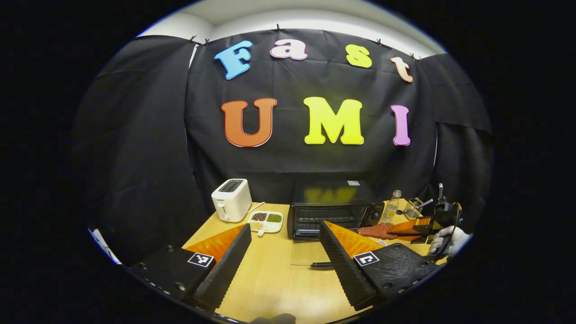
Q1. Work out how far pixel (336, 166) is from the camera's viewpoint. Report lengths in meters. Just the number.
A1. 0.742

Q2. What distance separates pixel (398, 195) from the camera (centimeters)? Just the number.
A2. 43.2

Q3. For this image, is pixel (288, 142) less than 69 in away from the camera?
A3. yes

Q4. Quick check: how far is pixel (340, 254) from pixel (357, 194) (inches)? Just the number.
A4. 16.7

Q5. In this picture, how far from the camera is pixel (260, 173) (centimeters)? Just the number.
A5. 75.8

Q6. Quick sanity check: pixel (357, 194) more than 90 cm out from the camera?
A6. no

